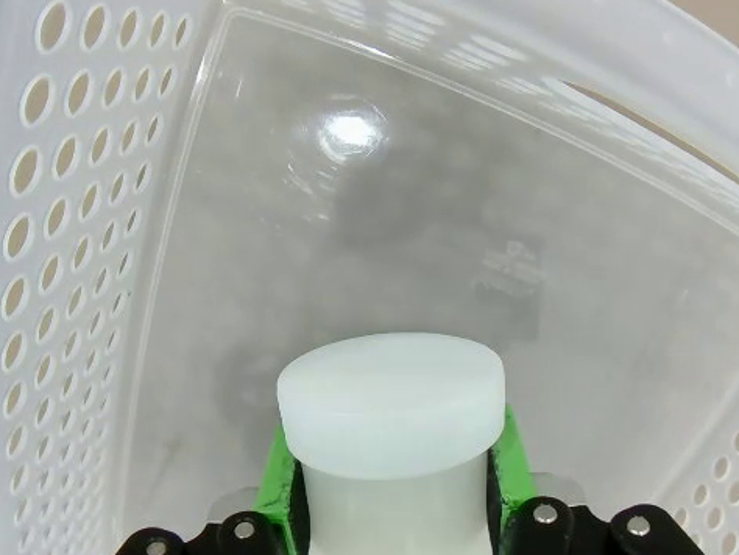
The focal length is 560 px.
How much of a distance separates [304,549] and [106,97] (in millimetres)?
103

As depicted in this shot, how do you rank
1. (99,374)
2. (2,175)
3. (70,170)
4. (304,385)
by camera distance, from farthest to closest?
(99,374)
(304,385)
(70,170)
(2,175)

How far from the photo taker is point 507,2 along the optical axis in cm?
5.8

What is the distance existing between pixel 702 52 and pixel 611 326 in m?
0.107

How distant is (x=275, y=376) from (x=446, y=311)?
0.053 meters

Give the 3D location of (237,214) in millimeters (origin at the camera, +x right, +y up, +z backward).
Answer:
(-34, 17, -143)

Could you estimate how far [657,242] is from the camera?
0.139 metres

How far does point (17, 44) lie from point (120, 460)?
0.500 ft

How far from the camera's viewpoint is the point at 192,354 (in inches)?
6.29

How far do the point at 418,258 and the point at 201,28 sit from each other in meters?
0.080

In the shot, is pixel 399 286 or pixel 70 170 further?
pixel 399 286

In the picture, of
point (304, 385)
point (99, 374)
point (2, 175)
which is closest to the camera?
point (2, 175)

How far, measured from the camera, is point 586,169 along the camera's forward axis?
13.3cm

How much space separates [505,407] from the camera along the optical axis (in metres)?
0.134

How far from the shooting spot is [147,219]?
0.462 feet

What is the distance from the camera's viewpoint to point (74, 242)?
10.9 cm

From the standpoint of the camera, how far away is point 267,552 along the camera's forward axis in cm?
9.3

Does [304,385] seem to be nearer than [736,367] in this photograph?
Yes

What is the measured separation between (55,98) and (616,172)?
0.126 m

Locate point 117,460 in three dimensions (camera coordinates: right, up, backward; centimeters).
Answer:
(-8.9, -6.3, -17.7)

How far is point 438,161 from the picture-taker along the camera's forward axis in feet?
0.443

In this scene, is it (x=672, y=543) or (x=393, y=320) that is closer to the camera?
(x=672, y=543)

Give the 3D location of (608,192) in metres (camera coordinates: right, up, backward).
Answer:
(0.061, 0.023, -0.135)
